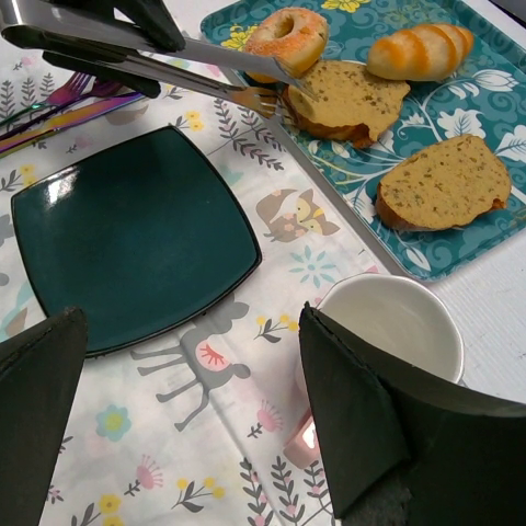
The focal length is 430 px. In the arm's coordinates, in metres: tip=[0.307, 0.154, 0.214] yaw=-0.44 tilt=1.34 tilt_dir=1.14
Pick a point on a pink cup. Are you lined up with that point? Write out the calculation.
Pink cup: pixel (397, 323)
Where the gripper would land, going straight down: (209, 403)
Gap right in the image ≈ 0.112 m
Gap up in the image ≈ 0.030 m
Image right, in the arm's axes = (cos(yaw), sin(yaw)) = (cos(-0.44), sin(-0.44)) = (0.905, -0.426)
Image up, in the arm's axes = (-sin(yaw), cos(yaw)) = (0.426, 0.905)
Move = gap right × image right + gap up × image up = 0.112 × (0.905, -0.426) + 0.030 × (0.426, 0.905) = (0.114, -0.021) m
Target = tip + move = (0.307, 0.154) + (0.114, -0.021) = (0.421, 0.133) m
Distance to move = √(0.114² + (-0.021)²) = 0.116 m
Lined up (within 0.02 m)? 0.116 ≥ 0.02, so no
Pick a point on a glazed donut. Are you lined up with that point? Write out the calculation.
Glazed donut: pixel (287, 33)
Where the gripper would land, going straight down: (209, 403)
Gap right in the image ≈ 0.078 m
Gap up in the image ≈ 0.360 m
Image right, in the arm's axes = (cos(yaw), sin(yaw)) = (cos(-0.44), sin(-0.44)) = (0.905, -0.426)
Image up, in the arm's axes = (-sin(yaw), cos(yaw)) = (0.426, 0.905)
Move = gap right × image right + gap up × image up = 0.078 × (0.905, -0.426) + 0.360 × (0.426, 0.905) = (0.224, 0.293) m
Target = tip + move = (0.307, 0.154) + (0.224, 0.293) = (0.531, 0.447) m
Distance to move = √(0.224² + 0.293²) = 0.369 m
Lined up (within 0.02 m)? 0.369 ≥ 0.02, so no
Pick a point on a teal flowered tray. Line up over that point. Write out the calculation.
Teal flowered tray: pixel (517, 121)
Where the gripper would land, going straight down: (209, 403)
Gap right in the image ≈ 0.302 m
Gap up in the image ≈ 0.266 m
Image right, in the arm's axes = (cos(yaw), sin(yaw)) = (cos(-0.44), sin(-0.44)) = (0.905, -0.426)
Image up, in the arm's axes = (-sin(yaw), cos(yaw)) = (0.426, 0.905)
Move = gap right × image right + gap up × image up = 0.302 × (0.905, -0.426) + 0.266 × (0.426, 0.905) = (0.387, 0.112) m
Target = tip + move = (0.307, 0.154) + (0.387, 0.112) = (0.694, 0.266) m
Distance to move = √(0.387² + 0.112²) = 0.403 m
Lined up already (within 0.02 m)? 0.403 ≥ 0.02, so no
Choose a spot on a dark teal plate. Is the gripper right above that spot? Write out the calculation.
Dark teal plate: pixel (134, 230)
Where the gripper would land, going straight down: (209, 403)
Gap right in the image ≈ -0.066 m
Gap up in the image ≈ 0.142 m
Image right, in the arm's axes = (cos(yaw), sin(yaw)) = (cos(-0.44), sin(-0.44)) = (0.905, -0.426)
Image up, in the arm's axes = (-sin(yaw), cos(yaw)) = (0.426, 0.905)
Move = gap right × image right + gap up × image up = -0.066 × (0.905, -0.426) + 0.142 × (0.426, 0.905) = (0.001, 0.157) m
Target = tip + move = (0.307, 0.154) + (0.001, 0.157) = (0.308, 0.311) m
Distance to move = √(0.001² + 0.157²) = 0.157 m
Lined up (within 0.02 m)? 0.157 ≥ 0.02, so no
